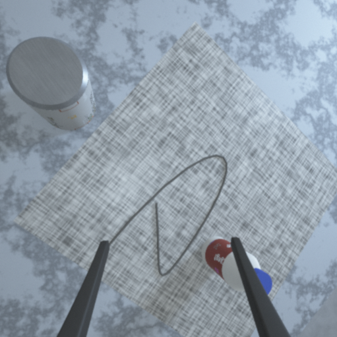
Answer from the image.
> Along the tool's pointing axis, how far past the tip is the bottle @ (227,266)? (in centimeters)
Roughly 8 centimeters ahead of the tips.
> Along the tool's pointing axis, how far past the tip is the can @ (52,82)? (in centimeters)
Roughly 13 centimeters ahead of the tips.
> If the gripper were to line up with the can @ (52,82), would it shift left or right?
Going by the photo, left.
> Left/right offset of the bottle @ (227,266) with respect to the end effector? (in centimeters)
About 8 centimeters to the right, I think.
